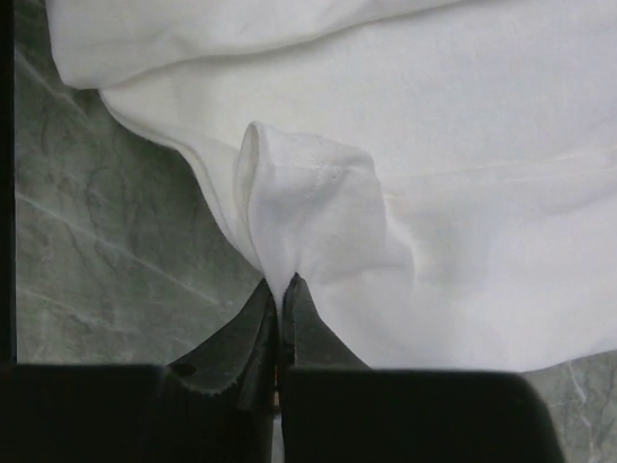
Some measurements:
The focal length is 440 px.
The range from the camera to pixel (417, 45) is 167 millimeters.
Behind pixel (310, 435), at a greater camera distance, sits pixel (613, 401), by 183 millimeters.
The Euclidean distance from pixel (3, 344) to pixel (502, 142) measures 228 millimeters.
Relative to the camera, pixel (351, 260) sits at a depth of 179 millimeters.
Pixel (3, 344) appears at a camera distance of 190 millimeters.
